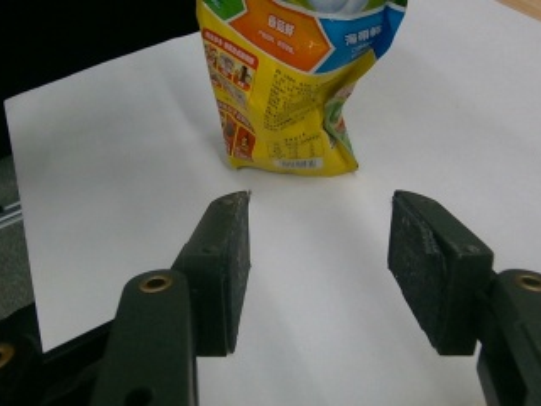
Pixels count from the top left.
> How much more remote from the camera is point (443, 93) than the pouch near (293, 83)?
11.0cm.
